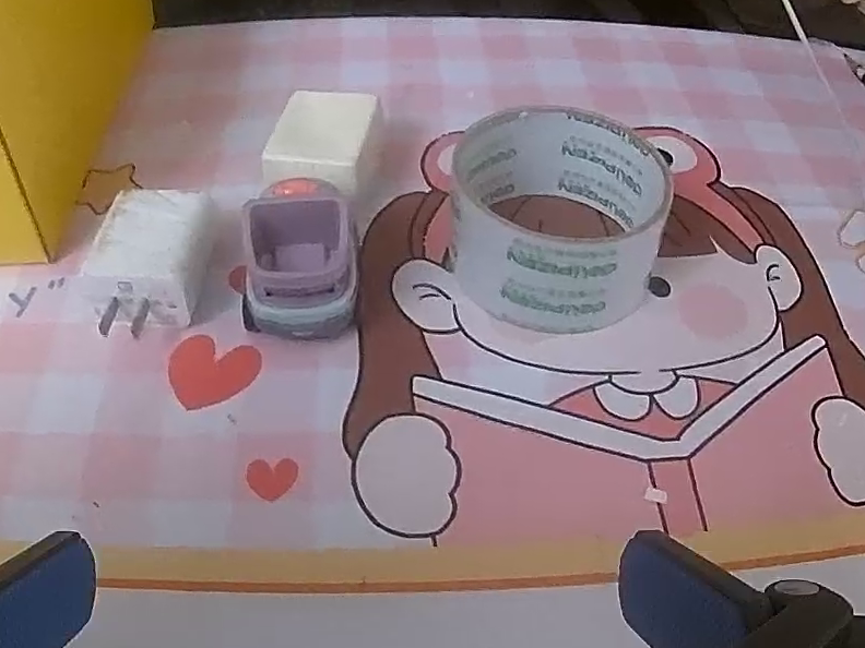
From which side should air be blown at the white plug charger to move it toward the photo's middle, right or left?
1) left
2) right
1
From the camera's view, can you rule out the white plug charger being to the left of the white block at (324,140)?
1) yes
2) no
2
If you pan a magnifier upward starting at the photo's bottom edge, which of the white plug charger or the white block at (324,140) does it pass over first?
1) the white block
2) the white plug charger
2
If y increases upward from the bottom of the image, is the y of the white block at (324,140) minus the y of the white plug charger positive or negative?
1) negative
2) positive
2
